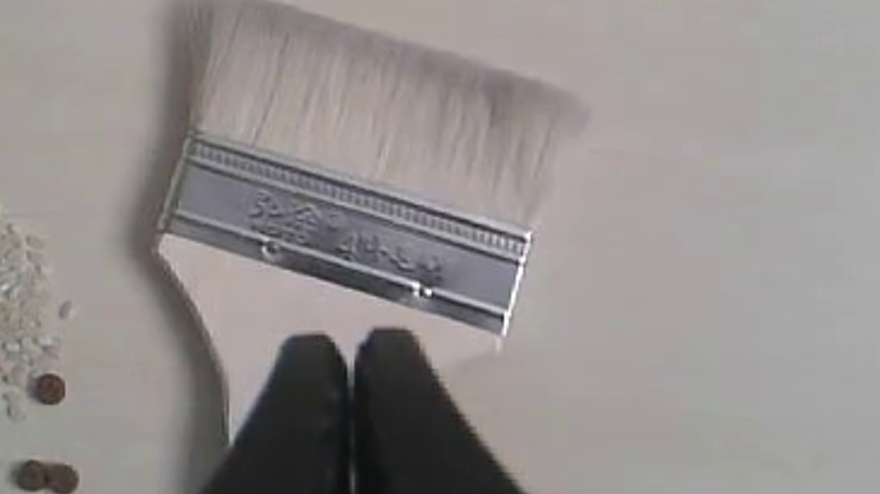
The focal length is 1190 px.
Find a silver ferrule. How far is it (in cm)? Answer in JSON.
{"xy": [242, 198], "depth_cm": 31.0}
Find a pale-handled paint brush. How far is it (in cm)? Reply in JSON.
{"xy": [360, 186], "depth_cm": 31.0}
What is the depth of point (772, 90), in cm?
32.5
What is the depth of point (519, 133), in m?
0.320
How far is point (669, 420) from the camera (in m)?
0.315
